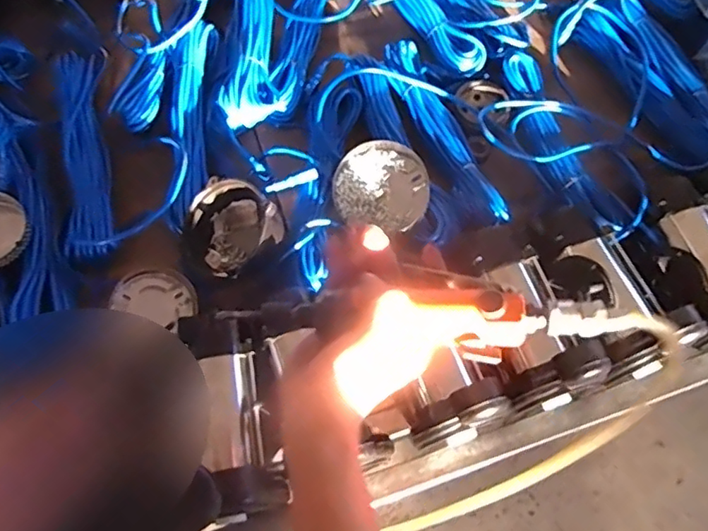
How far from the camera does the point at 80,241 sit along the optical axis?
75.3 centimetres

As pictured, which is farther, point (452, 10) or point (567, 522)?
point (567, 522)

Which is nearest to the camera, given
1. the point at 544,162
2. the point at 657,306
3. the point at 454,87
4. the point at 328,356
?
the point at 328,356

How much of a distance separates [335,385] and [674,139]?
0.780 metres

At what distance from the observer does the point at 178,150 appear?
83.1cm

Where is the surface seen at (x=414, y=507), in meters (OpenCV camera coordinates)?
(0.154, 0.615, 1.425)

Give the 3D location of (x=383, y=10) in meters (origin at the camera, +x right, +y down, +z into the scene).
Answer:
(0.054, -0.470, 1.031)

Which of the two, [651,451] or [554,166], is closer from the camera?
[554,166]

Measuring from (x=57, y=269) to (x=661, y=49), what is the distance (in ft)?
3.407

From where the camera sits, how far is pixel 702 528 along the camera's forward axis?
1.541 meters

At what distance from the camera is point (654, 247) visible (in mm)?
768

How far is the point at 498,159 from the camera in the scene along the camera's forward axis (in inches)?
34.91

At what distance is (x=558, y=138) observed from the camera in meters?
0.881

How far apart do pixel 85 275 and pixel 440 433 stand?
517 mm

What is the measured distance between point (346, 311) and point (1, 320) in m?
0.569

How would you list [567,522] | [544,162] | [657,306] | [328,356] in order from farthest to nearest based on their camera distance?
1. [567,522]
2. [544,162]
3. [657,306]
4. [328,356]

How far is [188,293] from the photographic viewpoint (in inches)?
30.59

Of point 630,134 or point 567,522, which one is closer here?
point 630,134

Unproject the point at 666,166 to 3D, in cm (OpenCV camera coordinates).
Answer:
(47.9, -15.2, 85.9)

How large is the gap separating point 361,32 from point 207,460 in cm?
78.7

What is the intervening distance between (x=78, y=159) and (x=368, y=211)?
1.414ft

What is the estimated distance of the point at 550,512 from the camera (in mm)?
1522

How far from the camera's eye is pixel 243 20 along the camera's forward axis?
2.927 ft
